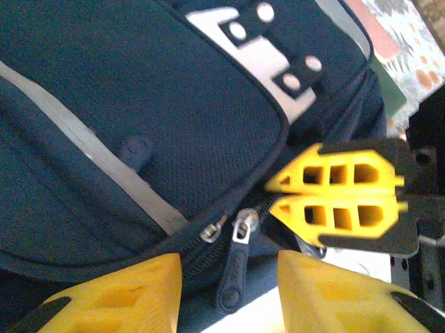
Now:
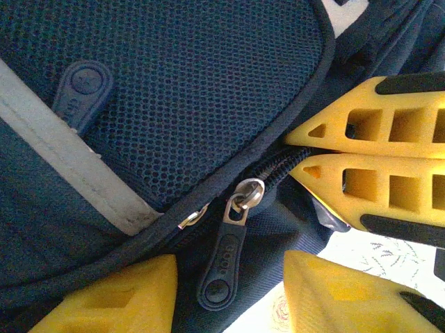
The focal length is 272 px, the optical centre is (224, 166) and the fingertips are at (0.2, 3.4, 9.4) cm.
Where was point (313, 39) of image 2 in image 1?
[275, 122]
